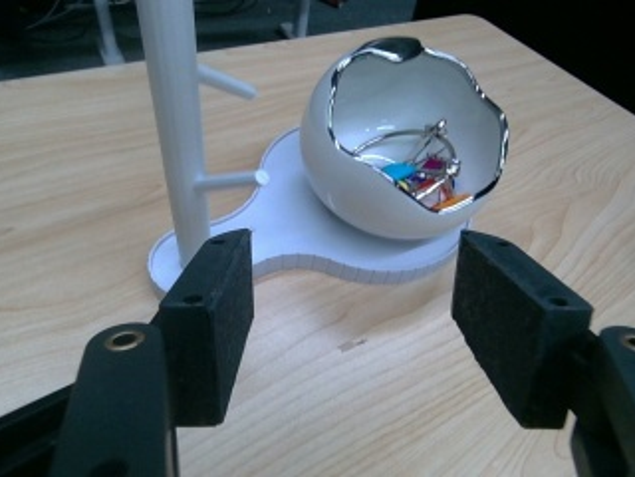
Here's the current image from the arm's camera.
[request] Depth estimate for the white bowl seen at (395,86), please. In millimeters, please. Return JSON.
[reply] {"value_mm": 315}
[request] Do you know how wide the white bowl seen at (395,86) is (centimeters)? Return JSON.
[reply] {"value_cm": 12.7}
